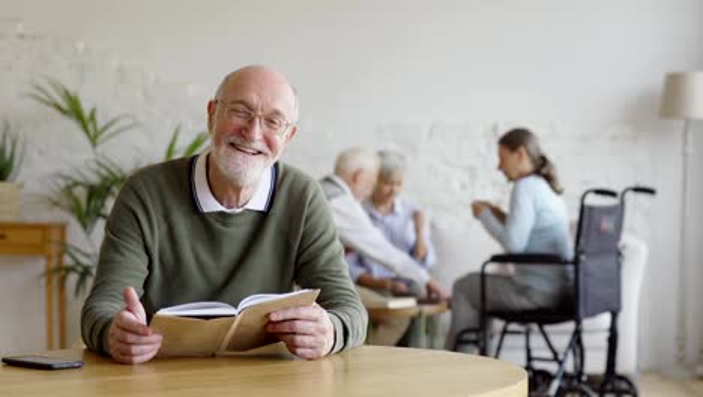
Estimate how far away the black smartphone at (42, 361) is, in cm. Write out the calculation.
Opposite edges: (1, 359), (82, 366)
Physical span parallel to the image plane ≈ 13.4 cm
Span in pixels = sqrt((82 - 1)^2 + (366 - 359)^2) = 81 px
Focal length ≈ 1320 px
Distance = focal length * physical span / span in pixels = 1320 * 13.4 / 81 = 218.4 cm
